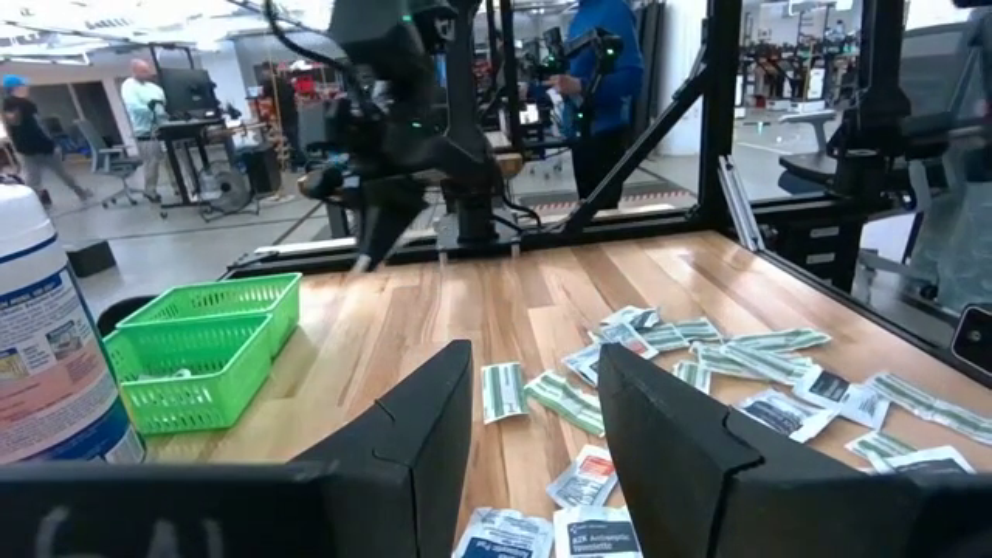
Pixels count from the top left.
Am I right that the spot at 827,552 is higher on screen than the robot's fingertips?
No.

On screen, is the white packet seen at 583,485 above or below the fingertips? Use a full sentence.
The white packet seen at 583,485 appears below the fingertips in the camera image.

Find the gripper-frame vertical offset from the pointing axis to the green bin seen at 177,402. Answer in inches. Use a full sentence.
In the gripper frame, the vertical correction needed to align with the green bin seen at 177,402 is 6.6 in down.

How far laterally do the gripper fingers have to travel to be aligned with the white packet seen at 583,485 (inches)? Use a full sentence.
The lateral move that lines the hand up with the white packet seen at 583,485 is 1.7 in right.

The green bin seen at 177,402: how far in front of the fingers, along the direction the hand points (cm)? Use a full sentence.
Only counting the approach direction, the green bin seen at 177,402 is forward of the fingertip plane by 24.2 cm.

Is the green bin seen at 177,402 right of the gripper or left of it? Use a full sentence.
Measured against the claw, the green bin seen at 177,402 lies left.

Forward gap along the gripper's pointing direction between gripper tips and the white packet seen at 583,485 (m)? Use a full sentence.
In the pointing direction, the distance still to close between the jaws and the white packet seen at 583,485 is 0.161 m.

